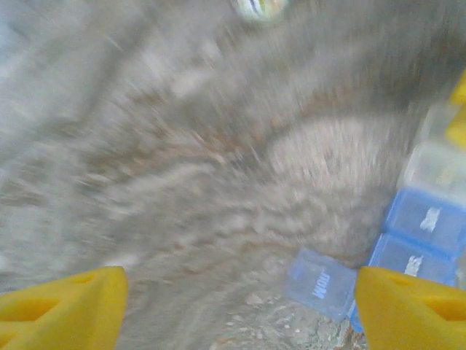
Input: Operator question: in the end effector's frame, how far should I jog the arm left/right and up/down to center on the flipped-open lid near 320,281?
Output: 2.0 inches right, then 2.7 inches down
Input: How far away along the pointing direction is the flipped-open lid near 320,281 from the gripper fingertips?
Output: 2.6 inches
